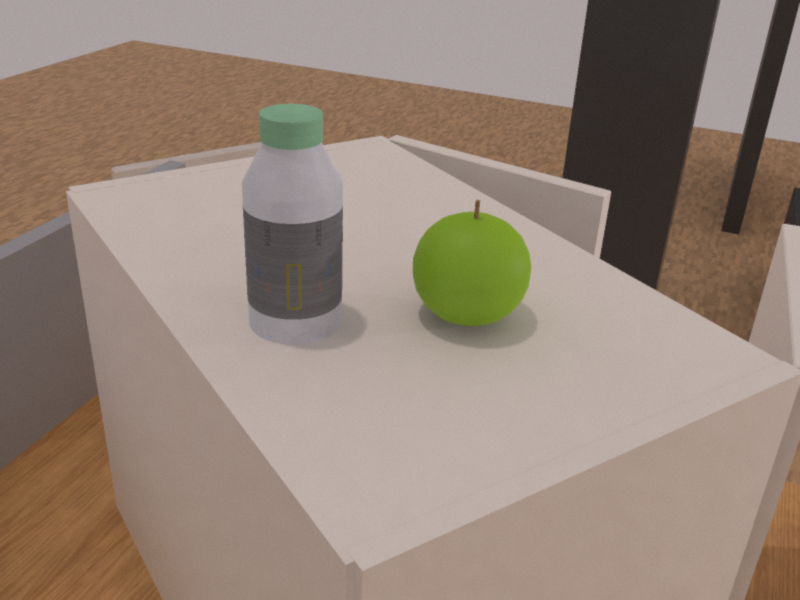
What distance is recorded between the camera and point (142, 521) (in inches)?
25.64

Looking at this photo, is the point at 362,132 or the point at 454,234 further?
the point at 362,132

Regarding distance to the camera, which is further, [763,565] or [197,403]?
[763,565]

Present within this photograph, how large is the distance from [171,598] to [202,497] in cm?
19.7

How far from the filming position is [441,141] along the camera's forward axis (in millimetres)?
4443

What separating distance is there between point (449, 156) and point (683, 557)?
0.37 metres

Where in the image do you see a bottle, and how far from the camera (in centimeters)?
(293,229), 40.6 centimeters

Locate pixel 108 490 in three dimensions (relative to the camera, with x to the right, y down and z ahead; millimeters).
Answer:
(-261, 170, 760)

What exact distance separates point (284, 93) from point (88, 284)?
466.7 centimetres

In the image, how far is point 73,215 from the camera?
1.957 feet

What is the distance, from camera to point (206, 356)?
425mm

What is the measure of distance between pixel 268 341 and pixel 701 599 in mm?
292

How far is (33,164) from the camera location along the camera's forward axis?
12.847 feet

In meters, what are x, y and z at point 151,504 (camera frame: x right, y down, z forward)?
(-0.176, 0.145, 0.604)

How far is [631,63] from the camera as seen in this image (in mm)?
2198

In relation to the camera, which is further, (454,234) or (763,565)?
(763,565)

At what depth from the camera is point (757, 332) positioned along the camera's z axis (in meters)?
0.61

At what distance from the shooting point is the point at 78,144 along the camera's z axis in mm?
4172
